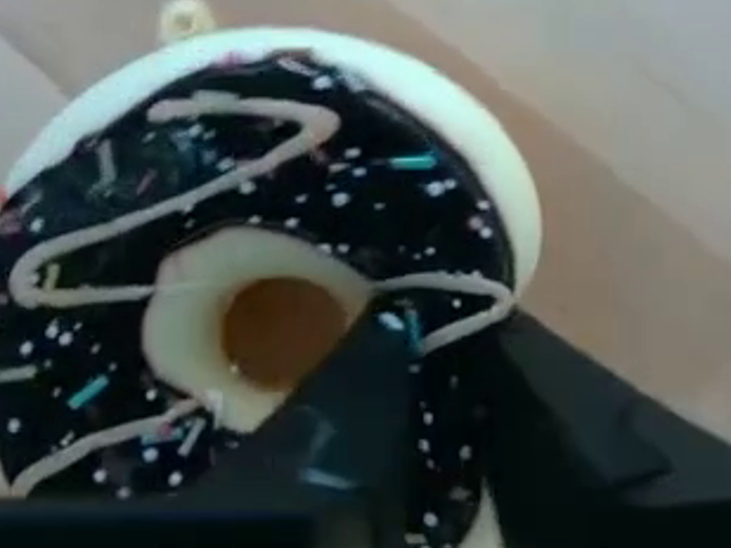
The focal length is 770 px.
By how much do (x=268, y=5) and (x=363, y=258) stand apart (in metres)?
0.046

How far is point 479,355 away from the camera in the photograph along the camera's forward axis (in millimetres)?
96

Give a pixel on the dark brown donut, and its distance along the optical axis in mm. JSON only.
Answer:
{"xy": [102, 298], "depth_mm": 102}

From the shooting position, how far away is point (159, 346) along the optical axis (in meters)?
0.104

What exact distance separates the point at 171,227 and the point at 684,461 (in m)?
0.065

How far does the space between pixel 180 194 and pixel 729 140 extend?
77mm

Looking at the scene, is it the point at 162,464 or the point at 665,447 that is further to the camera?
the point at 162,464

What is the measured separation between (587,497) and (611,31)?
7.1 centimetres

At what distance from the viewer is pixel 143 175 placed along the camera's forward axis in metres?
0.098

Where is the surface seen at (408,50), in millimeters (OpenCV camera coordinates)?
(6, -34, 113)

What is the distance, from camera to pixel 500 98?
0.370ft

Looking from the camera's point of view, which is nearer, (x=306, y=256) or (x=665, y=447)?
(x=665, y=447)

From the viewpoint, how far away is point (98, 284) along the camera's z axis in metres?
0.102

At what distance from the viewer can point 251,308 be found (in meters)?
0.110

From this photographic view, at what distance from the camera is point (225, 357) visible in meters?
0.109

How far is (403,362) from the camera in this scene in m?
0.086

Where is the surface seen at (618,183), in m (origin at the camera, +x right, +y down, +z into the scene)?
(0.037, -0.013, 0.112)
